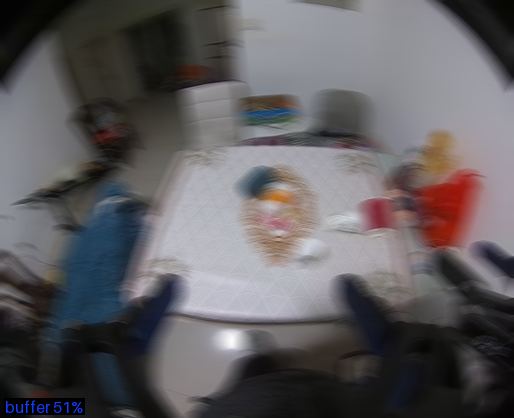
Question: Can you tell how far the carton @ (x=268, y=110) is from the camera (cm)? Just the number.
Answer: 118.5

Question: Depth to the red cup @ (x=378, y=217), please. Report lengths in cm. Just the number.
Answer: 50.8

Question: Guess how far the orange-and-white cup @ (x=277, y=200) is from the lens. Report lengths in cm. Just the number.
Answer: 55.3

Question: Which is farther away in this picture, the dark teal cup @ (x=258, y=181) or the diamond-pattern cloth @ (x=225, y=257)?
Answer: dark teal cup

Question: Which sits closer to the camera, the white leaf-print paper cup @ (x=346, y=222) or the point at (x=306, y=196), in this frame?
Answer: white leaf-print paper cup @ (x=346, y=222)

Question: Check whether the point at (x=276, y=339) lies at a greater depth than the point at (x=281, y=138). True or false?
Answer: False

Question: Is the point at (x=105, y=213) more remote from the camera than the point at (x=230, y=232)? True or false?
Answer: True

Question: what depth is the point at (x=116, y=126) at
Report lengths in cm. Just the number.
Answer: 158.3

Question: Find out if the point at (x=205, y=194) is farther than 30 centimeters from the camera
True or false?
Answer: True

